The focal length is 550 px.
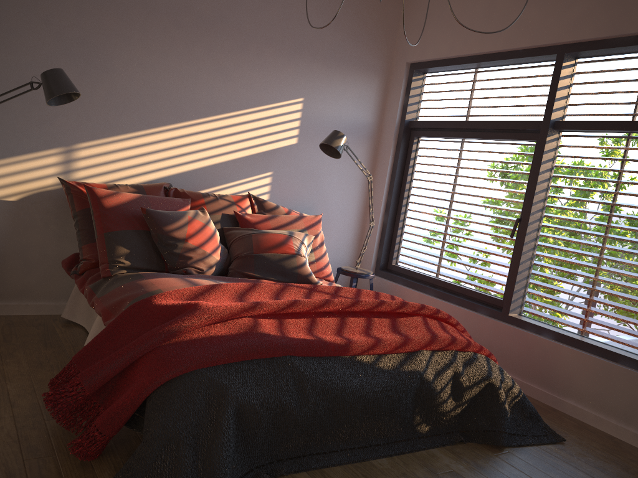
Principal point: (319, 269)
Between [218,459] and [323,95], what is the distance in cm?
351

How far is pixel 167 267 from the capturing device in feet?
11.4

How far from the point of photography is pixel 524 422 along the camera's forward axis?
10.1 feet

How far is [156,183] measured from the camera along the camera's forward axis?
3970 mm

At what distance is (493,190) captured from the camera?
4.27 m

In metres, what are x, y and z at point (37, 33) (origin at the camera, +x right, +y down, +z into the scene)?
(-1.78, -1.50, 3.50)

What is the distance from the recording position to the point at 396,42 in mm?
5005

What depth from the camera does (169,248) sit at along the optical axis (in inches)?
134

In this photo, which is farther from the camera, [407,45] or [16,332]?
[407,45]

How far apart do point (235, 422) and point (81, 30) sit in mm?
2912

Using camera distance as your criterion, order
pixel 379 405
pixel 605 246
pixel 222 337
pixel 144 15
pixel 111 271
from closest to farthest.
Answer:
1. pixel 222 337
2. pixel 379 405
3. pixel 111 271
4. pixel 605 246
5. pixel 144 15

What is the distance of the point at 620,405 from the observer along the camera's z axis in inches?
128

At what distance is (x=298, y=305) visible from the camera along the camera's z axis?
260 centimetres

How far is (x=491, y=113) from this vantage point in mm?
4320

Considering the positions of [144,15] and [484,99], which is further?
[484,99]

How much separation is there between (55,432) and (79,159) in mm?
2112

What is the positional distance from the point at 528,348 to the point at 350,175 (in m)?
2.22

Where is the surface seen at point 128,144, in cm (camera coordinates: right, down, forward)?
(-136, -90, 394)

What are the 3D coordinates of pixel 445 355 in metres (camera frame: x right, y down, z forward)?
(0.66, 0.45, 2.90)

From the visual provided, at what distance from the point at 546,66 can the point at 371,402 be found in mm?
2859

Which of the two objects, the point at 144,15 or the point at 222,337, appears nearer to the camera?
the point at 222,337

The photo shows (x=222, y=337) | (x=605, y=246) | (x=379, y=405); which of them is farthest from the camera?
(x=605, y=246)

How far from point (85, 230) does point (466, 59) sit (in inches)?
124
